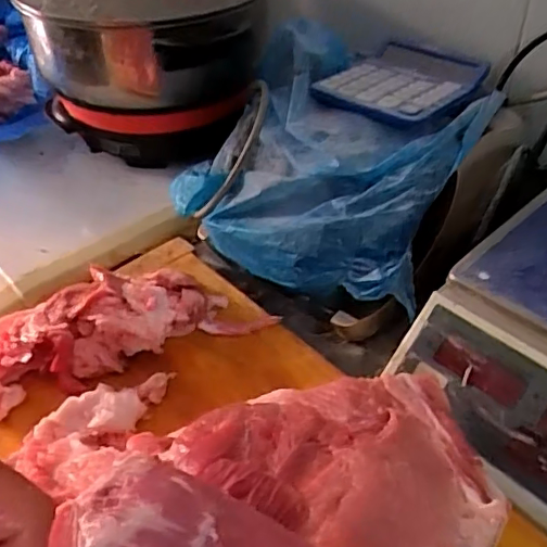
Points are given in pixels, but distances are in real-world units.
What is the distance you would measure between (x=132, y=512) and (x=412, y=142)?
0.379 meters

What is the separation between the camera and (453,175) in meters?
0.520

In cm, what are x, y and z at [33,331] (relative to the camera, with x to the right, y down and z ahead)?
(-19.0, 4.6, 48.3)

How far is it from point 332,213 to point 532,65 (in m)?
0.259

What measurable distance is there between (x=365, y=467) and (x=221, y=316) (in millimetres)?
227

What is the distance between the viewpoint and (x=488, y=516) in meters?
0.350

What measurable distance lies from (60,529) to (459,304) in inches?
12.66

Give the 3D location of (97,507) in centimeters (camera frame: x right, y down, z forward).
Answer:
(-7.9, 10.5, 27.4)

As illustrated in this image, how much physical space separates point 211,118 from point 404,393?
39.7 centimetres

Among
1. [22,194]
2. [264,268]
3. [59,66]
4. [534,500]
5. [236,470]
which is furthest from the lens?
[22,194]

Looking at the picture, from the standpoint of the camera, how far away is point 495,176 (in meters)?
0.588

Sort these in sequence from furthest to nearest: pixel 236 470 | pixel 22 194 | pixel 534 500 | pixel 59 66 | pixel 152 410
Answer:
pixel 22 194, pixel 59 66, pixel 152 410, pixel 534 500, pixel 236 470

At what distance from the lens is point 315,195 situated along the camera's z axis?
54.4 centimetres

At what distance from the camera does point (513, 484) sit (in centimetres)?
43.4

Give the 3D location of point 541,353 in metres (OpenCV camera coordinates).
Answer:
(0.190, 0.057, 0.432)

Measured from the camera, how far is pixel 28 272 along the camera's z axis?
2.000 feet

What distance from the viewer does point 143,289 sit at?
507 mm

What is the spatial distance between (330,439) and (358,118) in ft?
0.984

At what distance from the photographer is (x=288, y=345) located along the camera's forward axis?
1.675 ft

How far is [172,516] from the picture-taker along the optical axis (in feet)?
0.878

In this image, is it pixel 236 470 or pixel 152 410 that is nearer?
pixel 236 470

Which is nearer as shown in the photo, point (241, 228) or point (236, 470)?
point (236, 470)
